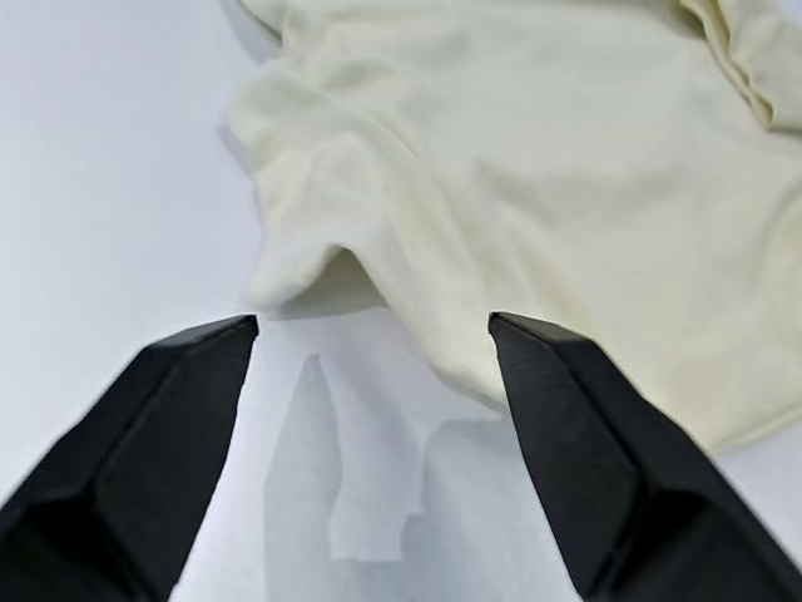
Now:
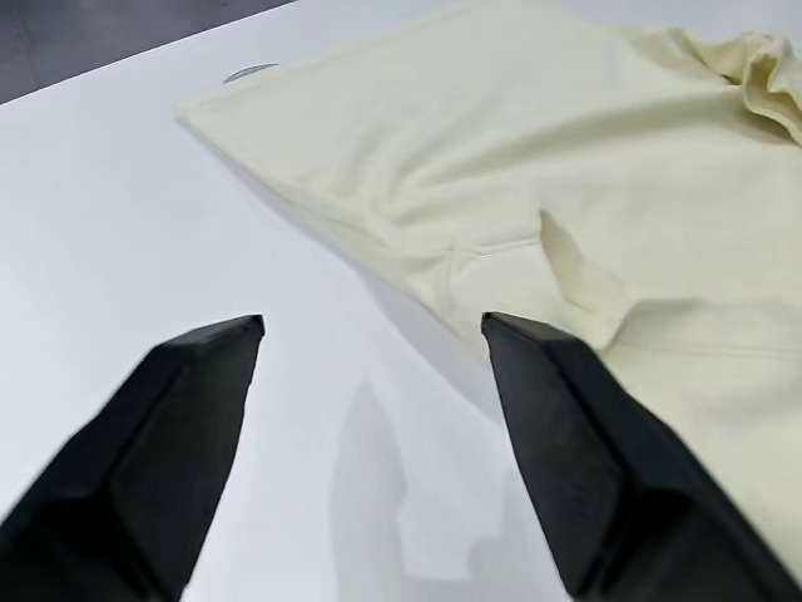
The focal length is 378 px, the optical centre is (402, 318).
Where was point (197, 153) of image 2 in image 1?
out of view
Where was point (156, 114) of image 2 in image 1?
out of view
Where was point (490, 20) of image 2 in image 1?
out of view
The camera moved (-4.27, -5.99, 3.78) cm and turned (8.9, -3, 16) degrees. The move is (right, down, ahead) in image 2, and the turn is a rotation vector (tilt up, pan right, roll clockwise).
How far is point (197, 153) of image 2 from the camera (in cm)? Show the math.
Match in image 1: out of view, so can't triangulate
Estimated depth ~ 25.8 cm
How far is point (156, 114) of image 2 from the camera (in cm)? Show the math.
Match in image 1: out of view, so can't triangulate
Estimated depth ~ 29.5 cm
